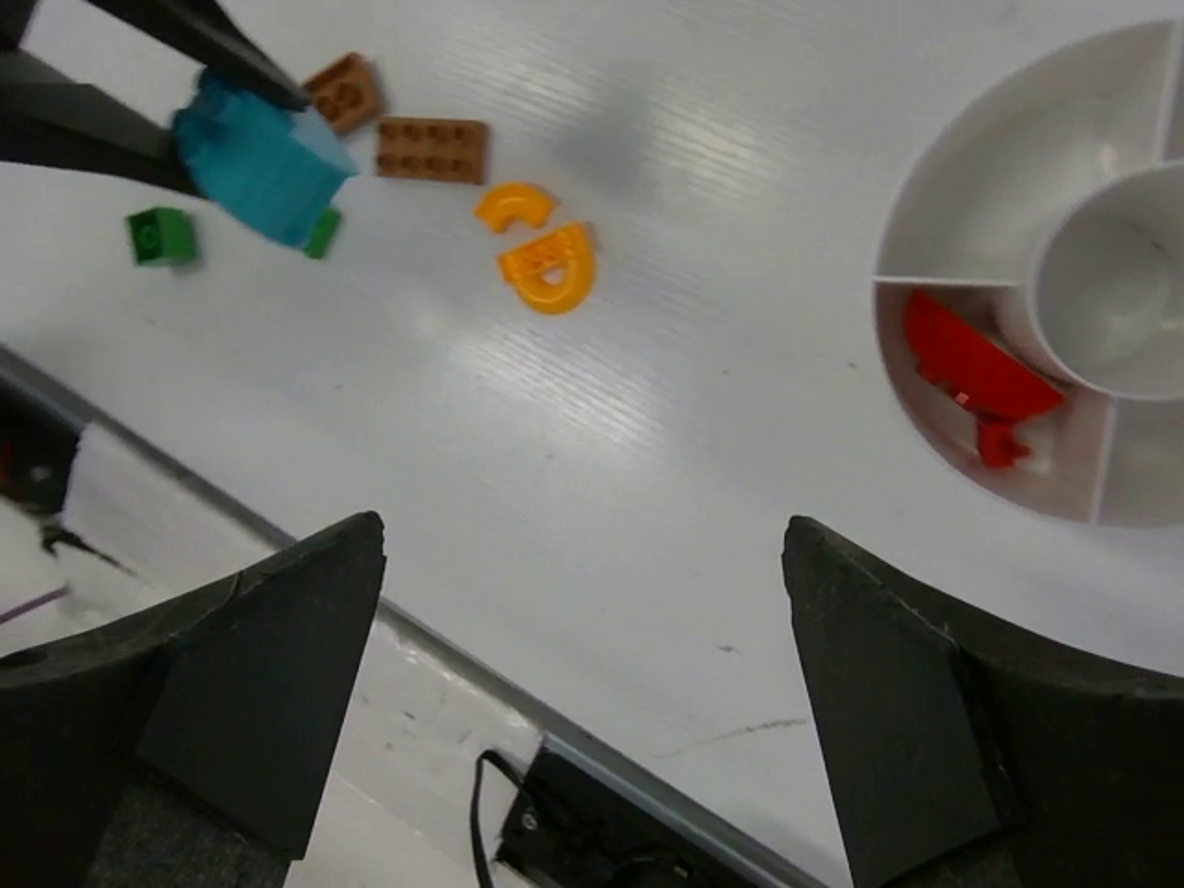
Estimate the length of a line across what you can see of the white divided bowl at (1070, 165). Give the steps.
Actual size ≈ 13.7 cm
Opposite edges: (1029, 67), (1029, 507)
Size in the image = 507 − 67 = 440 px
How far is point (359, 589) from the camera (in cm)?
13.7
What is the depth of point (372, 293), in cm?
42.3
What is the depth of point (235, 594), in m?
0.098
